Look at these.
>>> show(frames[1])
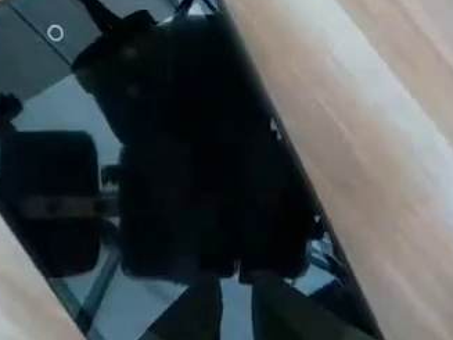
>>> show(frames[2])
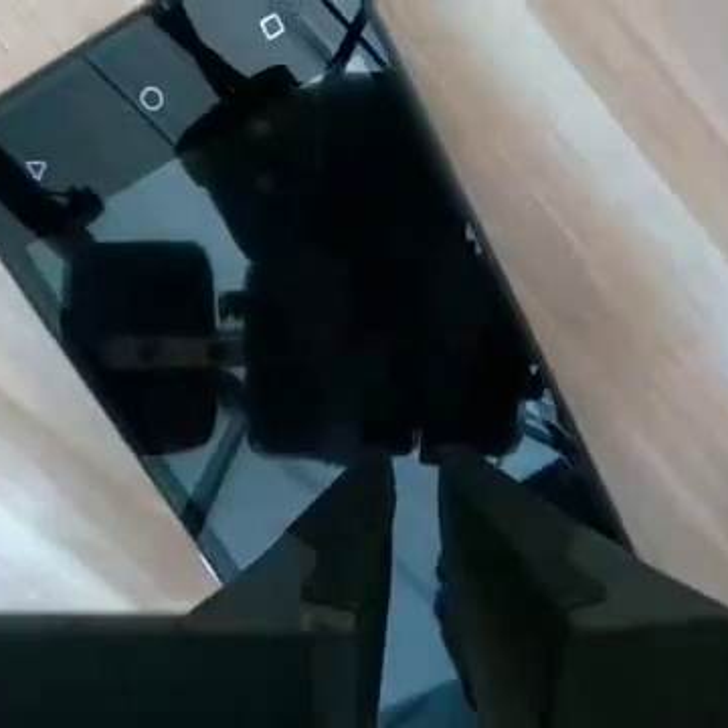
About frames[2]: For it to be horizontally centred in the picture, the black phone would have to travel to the right.
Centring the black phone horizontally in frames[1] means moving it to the right.
